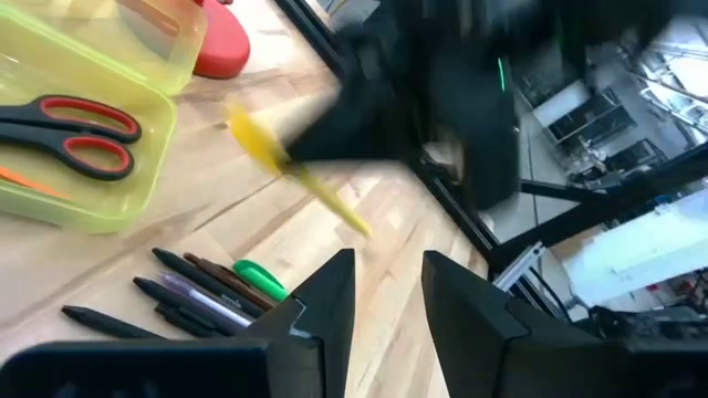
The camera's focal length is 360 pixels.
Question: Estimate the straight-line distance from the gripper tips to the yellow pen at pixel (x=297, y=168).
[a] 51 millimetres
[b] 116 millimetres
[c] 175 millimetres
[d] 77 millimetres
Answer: b

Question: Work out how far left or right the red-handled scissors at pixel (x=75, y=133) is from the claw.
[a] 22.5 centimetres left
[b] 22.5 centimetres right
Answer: a

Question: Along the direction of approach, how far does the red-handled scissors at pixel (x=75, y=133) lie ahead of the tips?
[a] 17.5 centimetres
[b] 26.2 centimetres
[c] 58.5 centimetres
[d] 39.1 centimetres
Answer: a

